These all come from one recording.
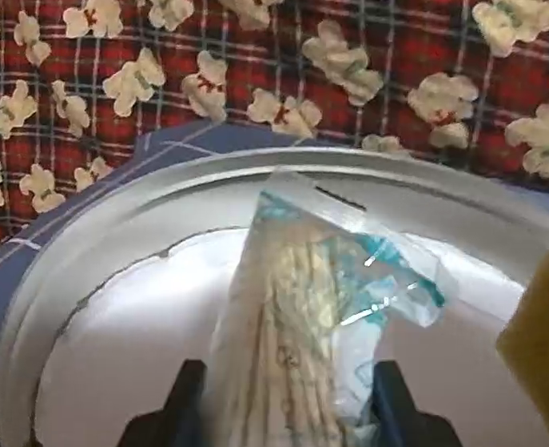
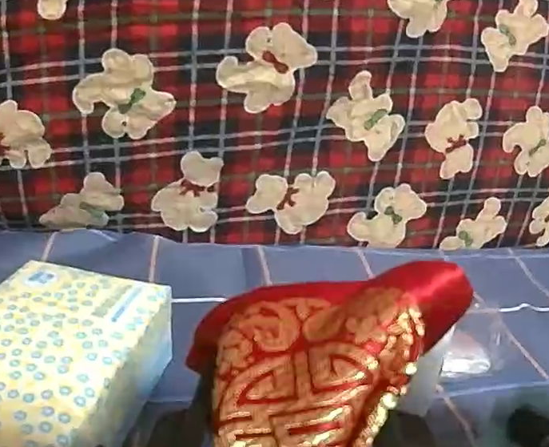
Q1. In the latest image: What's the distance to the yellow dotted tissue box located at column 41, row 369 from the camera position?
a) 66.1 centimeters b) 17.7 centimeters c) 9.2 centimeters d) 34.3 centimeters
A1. b) 17.7 centimeters

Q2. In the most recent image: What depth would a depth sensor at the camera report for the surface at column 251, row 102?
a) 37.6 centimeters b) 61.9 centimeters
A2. a) 37.6 centimeters

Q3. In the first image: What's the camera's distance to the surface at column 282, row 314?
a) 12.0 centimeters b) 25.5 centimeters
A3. a) 12.0 centimeters

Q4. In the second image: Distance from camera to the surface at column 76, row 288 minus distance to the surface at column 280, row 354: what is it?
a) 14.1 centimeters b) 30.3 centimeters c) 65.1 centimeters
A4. a) 14.1 centimeters

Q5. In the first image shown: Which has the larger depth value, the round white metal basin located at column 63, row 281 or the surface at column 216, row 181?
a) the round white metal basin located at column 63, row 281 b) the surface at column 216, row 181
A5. b) the surface at column 216, row 181

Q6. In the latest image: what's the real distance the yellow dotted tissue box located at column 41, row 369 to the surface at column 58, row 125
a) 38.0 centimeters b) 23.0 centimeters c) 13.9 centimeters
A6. b) 23.0 centimeters

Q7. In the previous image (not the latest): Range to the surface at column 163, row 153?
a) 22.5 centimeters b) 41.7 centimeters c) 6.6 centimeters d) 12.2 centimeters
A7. b) 41.7 centimeters

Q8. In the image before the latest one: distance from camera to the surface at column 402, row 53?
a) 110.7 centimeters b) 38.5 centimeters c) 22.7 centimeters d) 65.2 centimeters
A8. b) 38.5 centimeters

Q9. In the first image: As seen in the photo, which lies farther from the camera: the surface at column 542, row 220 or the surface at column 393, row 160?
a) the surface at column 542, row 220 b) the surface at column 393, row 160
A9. b) the surface at column 393, row 160

